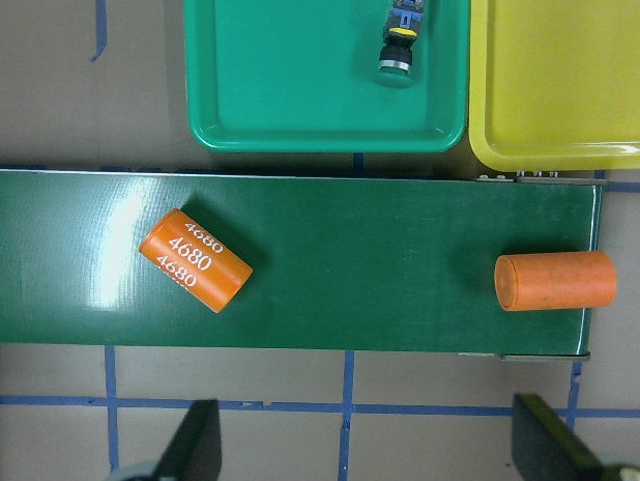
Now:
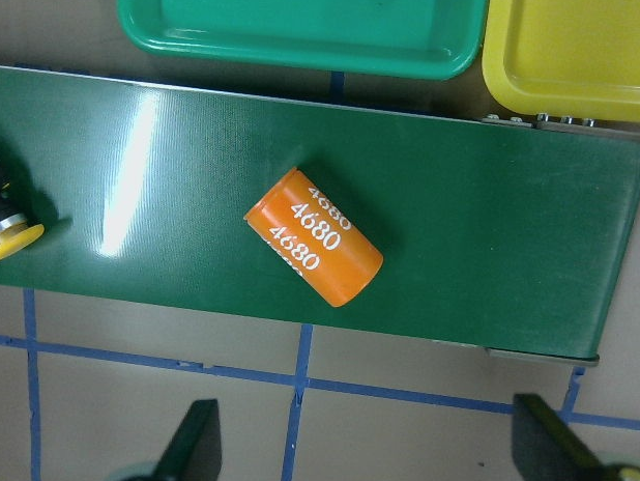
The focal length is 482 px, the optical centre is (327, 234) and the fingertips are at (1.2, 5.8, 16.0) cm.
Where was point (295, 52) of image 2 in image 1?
[326, 142]
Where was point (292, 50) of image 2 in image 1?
[324, 141]
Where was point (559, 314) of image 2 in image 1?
[550, 320]
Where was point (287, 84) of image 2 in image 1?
[318, 165]
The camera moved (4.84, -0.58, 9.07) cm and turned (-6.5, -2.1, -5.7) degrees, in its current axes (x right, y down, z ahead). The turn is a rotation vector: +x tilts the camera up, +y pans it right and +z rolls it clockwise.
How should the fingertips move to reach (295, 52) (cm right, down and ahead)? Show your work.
In image 1: (326, 142)
Lens distortion: small
Corrected for the turn = (326, 142) rotated by (6.5, 2.1, 5.7) degrees = (356, 85)
Parallax in x = 356 - 295 = 61 px
Pixels from centre = 356 - 327 = 29 px
Depth = (focal length * move right - pixels from centre * move ahead) / parallax = (482 * 4.84 - 29 * 9.07) / 61 = (2332.88 - 263.03) / 61 = 2069.85 / 61 = 33.9 cm
Right of the camera = (x - centre x) * depth / focal length = (295 - 327) * 33.9 / 482 = -2.3 cm
Down from the camera = (y - centre y) * depth / focal length = (52 - 234) * 33.9 / 482 = -12.8 cm
Offset = (right, down, depth) - fingertips = (-2.3, -12.8, 33.9) - (1.2, 5.8, 16.0) = (-3.5, -18.6, 17.9) cm
Between the fingers? no
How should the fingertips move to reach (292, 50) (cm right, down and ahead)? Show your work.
In image 1: (324, 141)
Lens distortion: small
Corrected for the turn = (324, 141) rotated by (6.5, 2.1, 5.7) degrees = (354, 84)
Parallax in x = 354 - 292 = 62 px
Pixels from centre = 354 - 327 = 27 px
Depth = (focal length * move right - pixels from centre * move ahead) / parallax = (482 * 4.84 - 27 * 9.07) / 62 = (2332.88 - 244.89) / 62 = 2087.99 / 62 = 33.7 cm
Right of the camera = (x - centre x) * depth / focal length = (292 - 327) * 33.7 / 482 = -2.4 cm
Down from the camera = (y - centre y) * depth / focal length = (50 - 234) * 33.7 / 482 = -12.9 cm
Offset = (right, down, depth) - fingertips = (-2.4, -12.9, 33.7) - (1.2, 5.8, 16.0) = (-3.6, -18.7, 17.7) cm
Between the fingers? no
